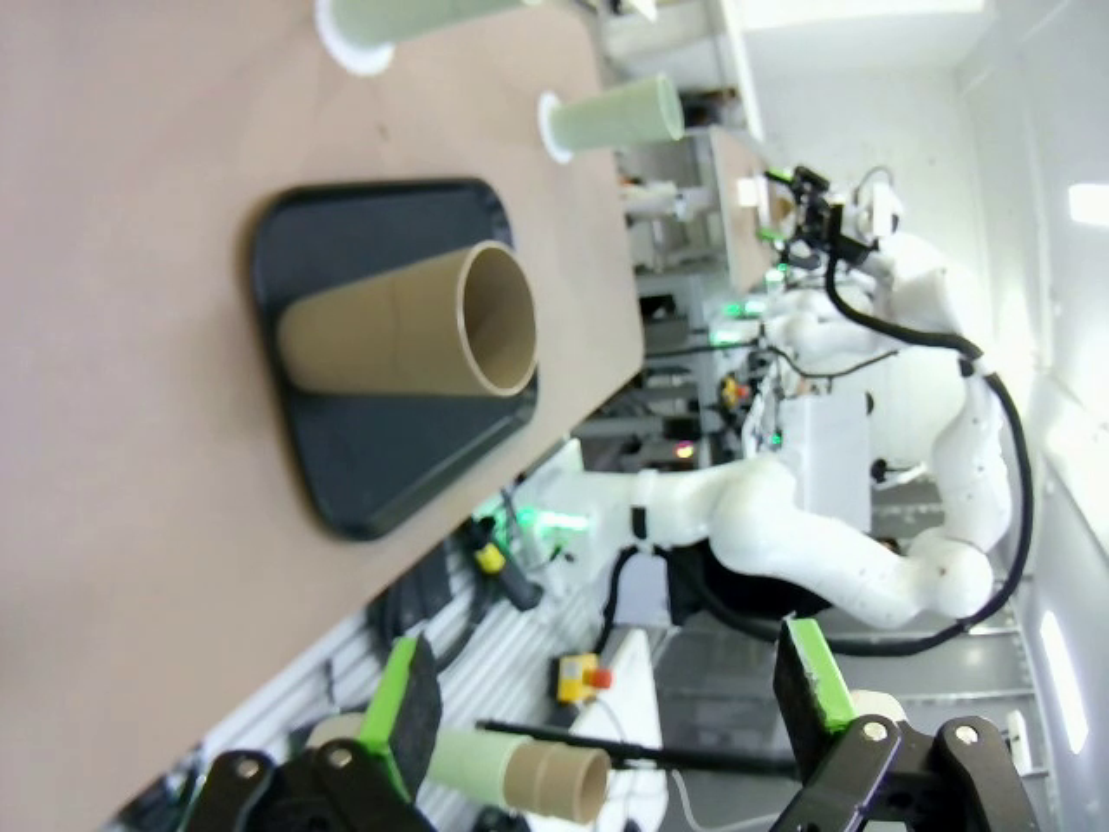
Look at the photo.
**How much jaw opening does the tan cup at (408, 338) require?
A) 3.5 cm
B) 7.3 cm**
B

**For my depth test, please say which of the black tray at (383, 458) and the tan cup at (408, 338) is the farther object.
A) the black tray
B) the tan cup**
A

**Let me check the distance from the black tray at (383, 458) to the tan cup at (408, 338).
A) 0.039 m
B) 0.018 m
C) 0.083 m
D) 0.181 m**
D

